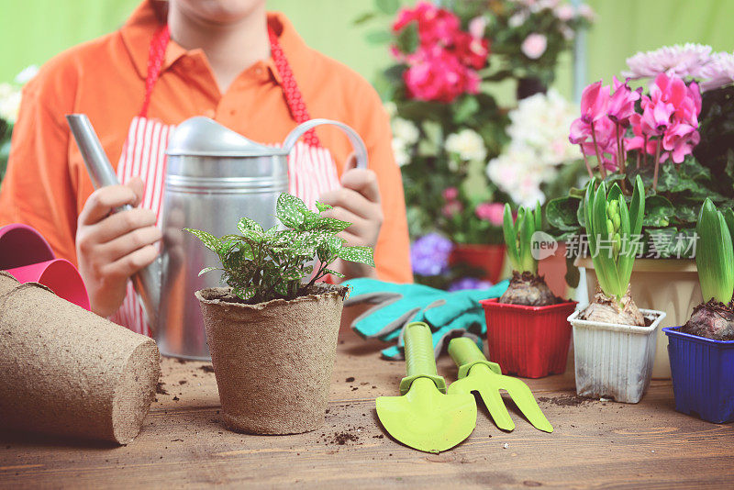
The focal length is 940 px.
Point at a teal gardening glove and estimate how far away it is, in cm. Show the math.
Position in the image: (418, 309)
Edge pixels: (345, 304), (483, 313)
Size in pixels = √((483 - 345)² + (313 - 304)²) = 138 px
Physical size ≈ 13.9 cm
Depth = focal length · physical size / size in pixels = 940 · 13.9 / 138 = 94.7 cm
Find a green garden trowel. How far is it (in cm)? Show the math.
Position in the image: (426, 401)
Edge pixels: (407, 325), (438, 451)
Size in pixels = √((438 - 407)² + (451 - 325)²) = 130 px
Physical size ≈ 9.9 cm
Depth = focal length · physical size / size in pixels = 940 · 9.9 / 130 = 71.6 cm
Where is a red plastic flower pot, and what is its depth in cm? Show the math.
Position in the image: (528, 337)
Edge pixels: (487, 328), (568, 346)
Size in pixels = √((568 - 487)² + (346 - 328)²) = 83 px
Physical size ≈ 7.3 cm
Depth = focal length · physical size / size in pixels = 940 · 7.3 / 83 = 82.7 cm
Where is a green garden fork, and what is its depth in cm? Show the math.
Position in the image: (492, 385)
Edge pixels: (449, 347), (551, 431)
Size in pixels = √((551 - 449)² + (431 - 347)²) = 132 px
Physical size ≈ 10.8 cm
Depth = focal length · physical size / size in pixels = 940 · 10.8 / 132 = 76.9 cm
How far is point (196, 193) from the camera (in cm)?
82.5
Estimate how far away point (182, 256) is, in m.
0.841
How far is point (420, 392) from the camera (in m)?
0.729
